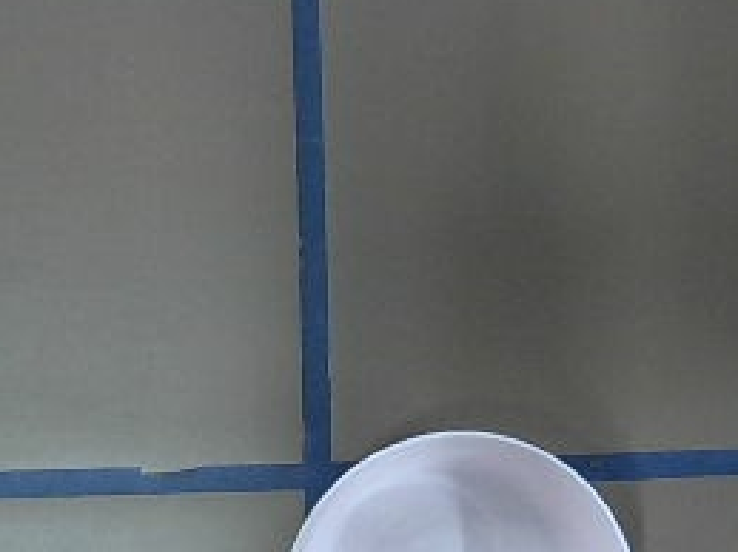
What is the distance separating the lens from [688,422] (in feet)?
1.600

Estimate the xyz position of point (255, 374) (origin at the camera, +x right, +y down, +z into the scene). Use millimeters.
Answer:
(-41, 36, 478)

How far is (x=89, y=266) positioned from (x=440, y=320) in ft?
0.421

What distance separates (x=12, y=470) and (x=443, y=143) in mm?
196

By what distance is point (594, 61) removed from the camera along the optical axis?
0.493 metres

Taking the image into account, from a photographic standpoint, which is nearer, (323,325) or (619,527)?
(619,527)

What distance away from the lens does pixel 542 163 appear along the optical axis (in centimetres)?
49.0

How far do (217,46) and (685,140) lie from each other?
0.173 metres

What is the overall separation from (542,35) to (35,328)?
21.2cm

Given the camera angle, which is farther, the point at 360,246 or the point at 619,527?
the point at 360,246

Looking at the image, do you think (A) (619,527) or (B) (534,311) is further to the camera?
(B) (534,311)

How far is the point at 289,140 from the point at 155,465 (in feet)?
0.417

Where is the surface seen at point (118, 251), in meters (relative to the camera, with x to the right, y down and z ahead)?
(-0.090, -0.009, 0.477)

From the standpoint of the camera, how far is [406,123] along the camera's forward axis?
1.598 feet

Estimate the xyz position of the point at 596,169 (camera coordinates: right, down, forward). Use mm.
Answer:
(83, -38, 491)

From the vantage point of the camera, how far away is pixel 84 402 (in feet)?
1.552

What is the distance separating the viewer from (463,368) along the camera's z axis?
0.483 metres

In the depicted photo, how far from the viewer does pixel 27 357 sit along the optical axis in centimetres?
47.2

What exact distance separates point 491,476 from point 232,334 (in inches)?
4.19

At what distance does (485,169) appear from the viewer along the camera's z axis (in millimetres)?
488

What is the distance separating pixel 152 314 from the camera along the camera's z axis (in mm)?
477
